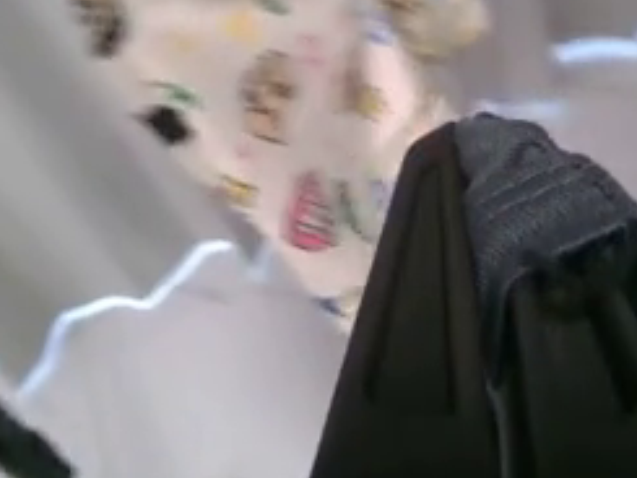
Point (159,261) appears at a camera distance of 55 inches.
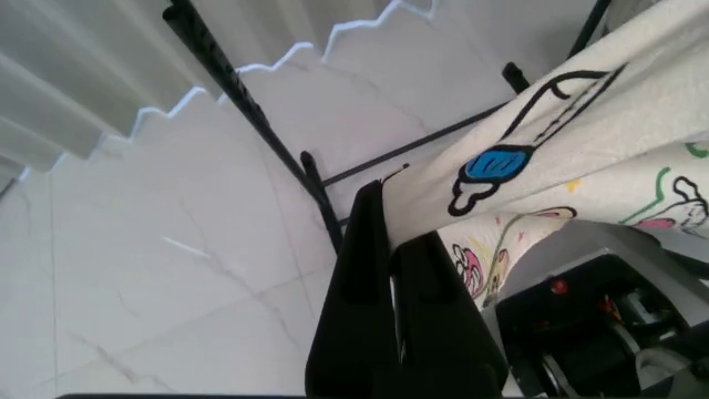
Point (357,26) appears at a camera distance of 51 inches.
